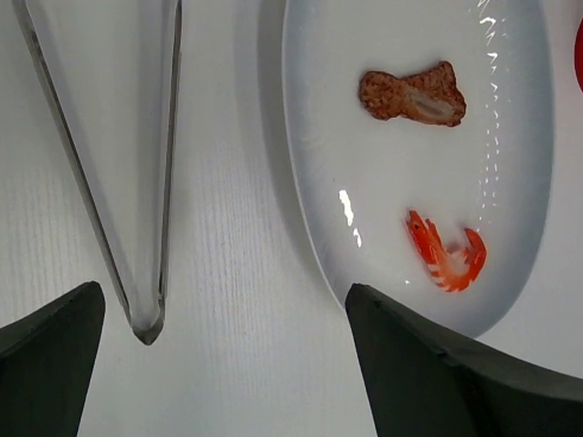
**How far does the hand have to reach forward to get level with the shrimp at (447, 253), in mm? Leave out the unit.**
132

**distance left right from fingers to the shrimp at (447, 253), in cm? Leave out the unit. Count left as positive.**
-16.0

